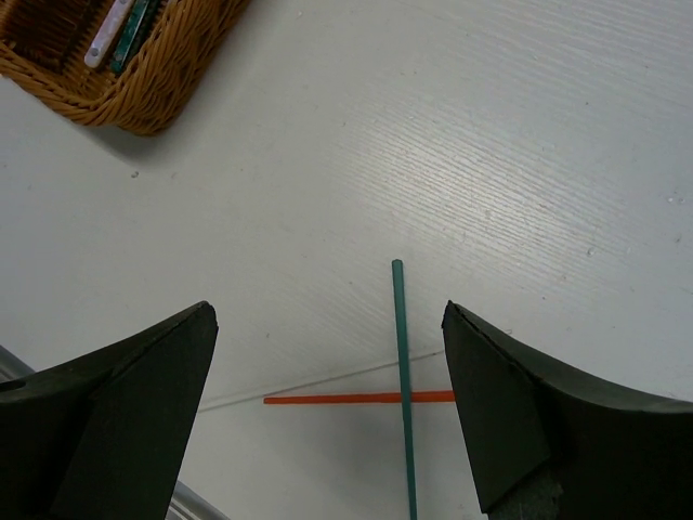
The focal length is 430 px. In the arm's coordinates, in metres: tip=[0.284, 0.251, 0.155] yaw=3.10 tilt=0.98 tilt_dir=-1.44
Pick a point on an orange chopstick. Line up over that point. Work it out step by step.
Orange chopstick: pixel (441, 395)
Where the gripper would land: (388, 306)
Error right in the picture ~ 0.034 m
Error up in the picture ~ -0.057 m
Picture right, in the arm's axes = (cos(yaw), sin(yaw)) = (cos(3.10), sin(3.10)) = (-0.999, 0.042)
Picture up, in the arm's axes = (-sin(yaw), cos(yaw)) = (-0.042, -0.999)
Move = error right * picture right + error up * picture up = 0.034 * (-0.999, 0.042) + (-0.057) * (-0.042, -0.999) = (-0.032, 0.058) m
New position = tip + move = (0.284, 0.251) + (-0.032, 0.058) = (0.252, 0.309) m
Length of the move = sqrt((-0.032)**2 + 0.058**2) = 0.066 m
Lined up before the move (within 0.02 m)? 0.066 >= 0.02, so no
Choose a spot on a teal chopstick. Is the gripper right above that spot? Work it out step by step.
Teal chopstick: pixel (397, 268)
Where the gripper would land: (388, 306)
Error right in the picture ~ 0.006 m
Error up in the picture ~ 0.026 m
Picture right, in the arm's axes = (cos(yaw), sin(yaw)) = (cos(3.10), sin(3.10)) = (-0.999, 0.042)
Picture up, in the arm's axes = (-sin(yaw), cos(yaw)) = (-0.042, -0.999)
Move = error right * picture right + error up * picture up = 0.006 * (-0.999, 0.042) + 0.026 * (-0.042, -0.999) = (-0.007, -0.026) m
New position = tip + move = (0.284, 0.251) + (-0.007, -0.026) = (0.277, 0.225) m
Length of the move = sqrt((-0.007)**2 + (-0.026)**2) = 0.027 m
Lined up (within 0.02 m)? 0.027 >= 0.02, so no
